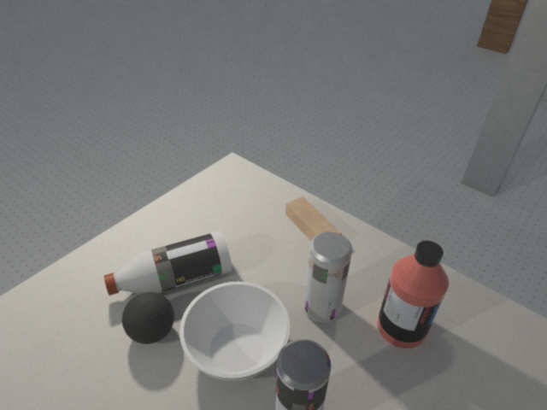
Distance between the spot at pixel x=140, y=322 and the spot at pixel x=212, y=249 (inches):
5.6
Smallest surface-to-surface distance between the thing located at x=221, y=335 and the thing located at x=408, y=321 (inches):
5.0
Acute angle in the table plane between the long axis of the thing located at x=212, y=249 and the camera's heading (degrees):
67
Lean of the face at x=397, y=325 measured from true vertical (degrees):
0
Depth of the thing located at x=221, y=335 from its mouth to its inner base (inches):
2.0
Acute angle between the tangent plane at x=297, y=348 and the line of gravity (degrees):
90
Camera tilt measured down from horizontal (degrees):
42
